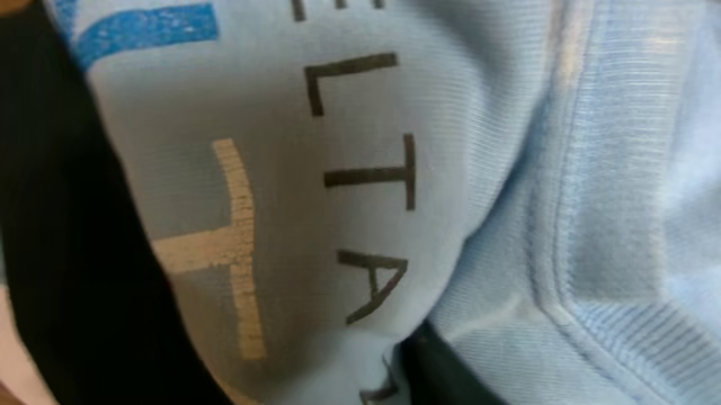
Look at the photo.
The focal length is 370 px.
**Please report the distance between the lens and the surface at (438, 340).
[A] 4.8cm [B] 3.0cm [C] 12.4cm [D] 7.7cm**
D

